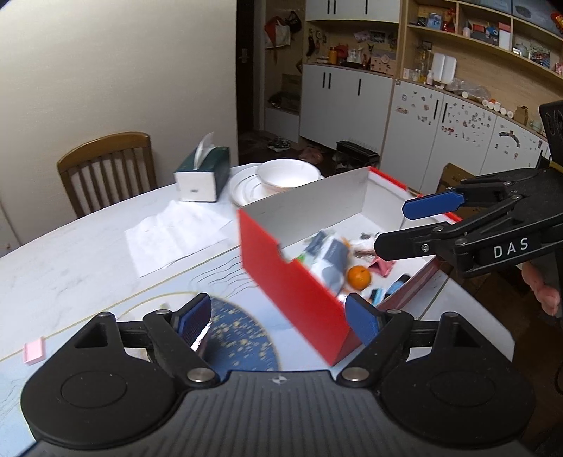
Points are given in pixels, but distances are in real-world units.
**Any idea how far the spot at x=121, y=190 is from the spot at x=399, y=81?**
Approx. 1931 mm.

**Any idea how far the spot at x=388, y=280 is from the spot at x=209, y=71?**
Approx. 1191 mm.

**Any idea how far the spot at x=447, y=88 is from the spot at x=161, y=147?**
Approx. 1930 mm.

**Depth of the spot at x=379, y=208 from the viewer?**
Approx. 481 mm.

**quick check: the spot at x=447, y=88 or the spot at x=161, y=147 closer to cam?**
The spot at x=161, y=147.

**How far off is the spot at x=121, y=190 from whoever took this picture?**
Approx. 1057 mm.

